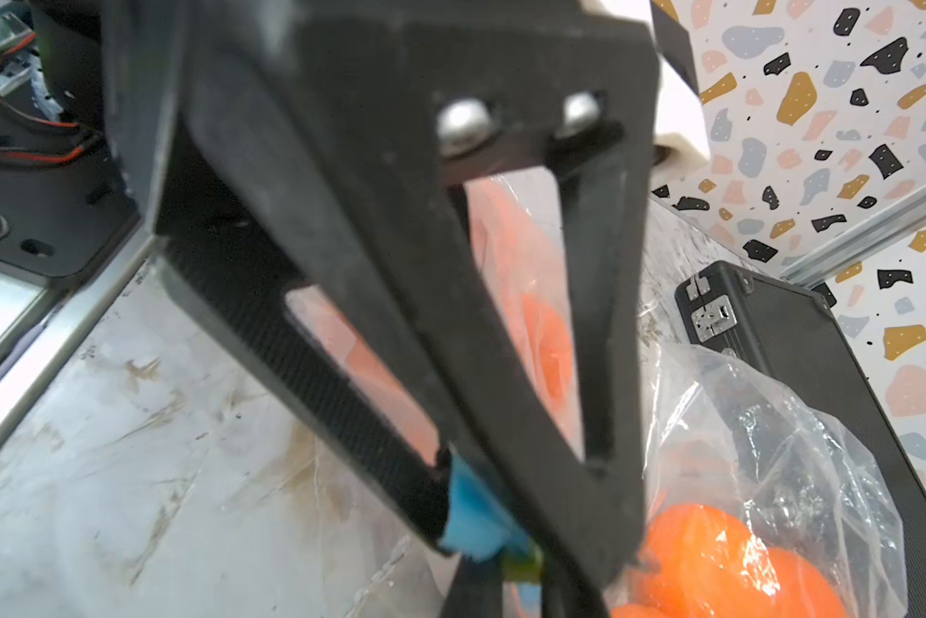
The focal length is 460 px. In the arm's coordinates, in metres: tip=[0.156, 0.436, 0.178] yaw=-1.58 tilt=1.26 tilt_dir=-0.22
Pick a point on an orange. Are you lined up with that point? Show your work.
Orange: at (705, 580)
Going straight down, the gripper lands at: (319, 615)
Gap right in the picture ≈ 0.150 m
Gap up in the picture ≈ 0.015 m
Picture right, in the arm's axes = (cos(yaw), sin(yaw)) = (cos(-1.58), sin(-1.58)) = (-0.009, -1.000)
Picture up, in the arm's axes = (-sin(yaw), cos(yaw)) = (1.000, -0.009)
Move = gap right · picture right + gap up · picture up = 0.150 · (-0.009, -1.000) + 0.015 · (1.000, -0.009) = (0.014, -0.150) m
New position = tip + move = (0.156, 0.436) + (0.014, -0.150) = (0.170, 0.286) m
Length of the move = √(0.014² + (-0.150)²) = 0.151 m
Lined up (within 0.02 m)? 0.151 ≥ 0.02, so no
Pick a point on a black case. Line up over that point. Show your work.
Black case: at (769, 323)
Going straight down, the gripper lands at: (319, 615)
Gap right in the picture ≈ 0.324 m
Gap up in the picture ≈ 0.223 m
Picture right, in the arm's axes = (cos(yaw), sin(yaw)) = (cos(-1.58), sin(-1.58)) = (-0.009, -1.000)
Picture up, in the arm's axes = (-sin(yaw), cos(yaw)) = (1.000, -0.009)
Move = gap right · picture right + gap up · picture up = 0.324 · (-0.009, -1.000) + 0.223 · (1.000, -0.009) = (0.220, -0.326) m
New position = tip + move = (0.156, 0.436) + (0.220, -0.326) = (0.376, 0.110) m
Length of the move = √(0.220² + (-0.326)²) = 0.393 m
Lined up already (within 0.02 m)? 0.393 ≥ 0.02, so no
